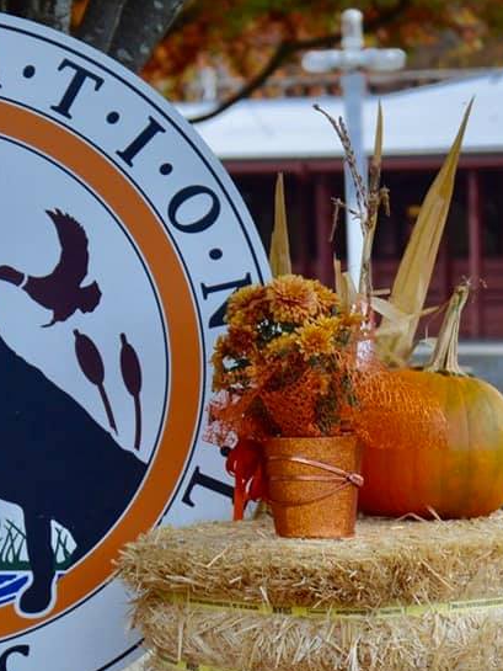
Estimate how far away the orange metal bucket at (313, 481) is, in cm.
534.0
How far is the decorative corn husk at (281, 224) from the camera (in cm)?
614.8
